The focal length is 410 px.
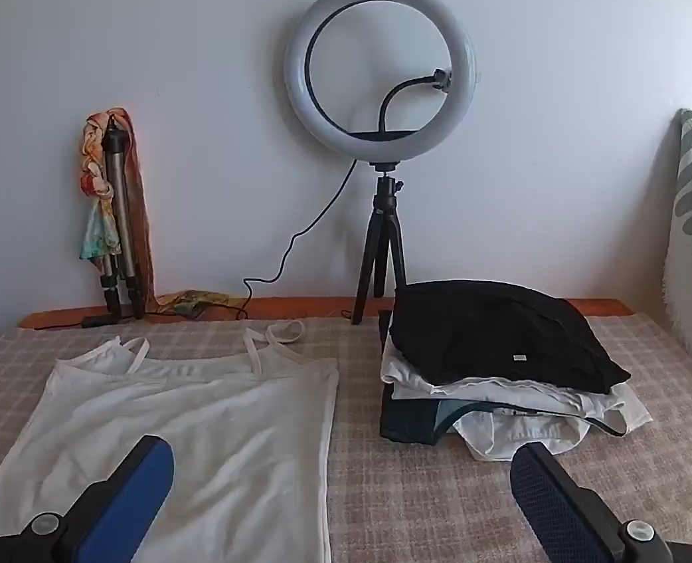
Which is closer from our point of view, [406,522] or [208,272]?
[406,522]

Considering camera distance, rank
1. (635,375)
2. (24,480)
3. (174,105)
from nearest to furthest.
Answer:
1. (24,480)
2. (635,375)
3. (174,105)

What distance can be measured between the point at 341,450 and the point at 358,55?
0.507m

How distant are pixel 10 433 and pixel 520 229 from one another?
2.623 ft

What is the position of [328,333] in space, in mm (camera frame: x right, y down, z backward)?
(-24, 70, -554)

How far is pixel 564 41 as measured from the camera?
50.5cm

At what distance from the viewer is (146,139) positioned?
55.2 cm

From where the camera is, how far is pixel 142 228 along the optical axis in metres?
0.565

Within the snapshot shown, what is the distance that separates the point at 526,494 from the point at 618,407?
13.85 inches

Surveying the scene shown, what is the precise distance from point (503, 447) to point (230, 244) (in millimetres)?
489

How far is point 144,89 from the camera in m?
0.519

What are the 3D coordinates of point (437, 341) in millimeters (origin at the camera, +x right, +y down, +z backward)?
(89, 58, -390)

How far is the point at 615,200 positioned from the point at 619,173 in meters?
0.052

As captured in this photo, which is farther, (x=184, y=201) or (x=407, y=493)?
(x=184, y=201)

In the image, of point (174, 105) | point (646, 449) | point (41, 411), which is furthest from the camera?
point (174, 105)

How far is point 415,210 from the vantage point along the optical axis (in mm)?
620

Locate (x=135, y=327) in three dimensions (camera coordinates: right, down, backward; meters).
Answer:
(-0.326, 0.066, -0.573)

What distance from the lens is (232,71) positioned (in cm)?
52.2

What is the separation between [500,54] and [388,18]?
0.175 meters

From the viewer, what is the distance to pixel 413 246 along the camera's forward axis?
25.41 inches

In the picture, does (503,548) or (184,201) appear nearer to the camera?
(503,548)

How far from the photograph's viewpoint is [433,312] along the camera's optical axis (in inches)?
17.14

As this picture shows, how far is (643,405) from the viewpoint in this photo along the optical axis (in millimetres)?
363
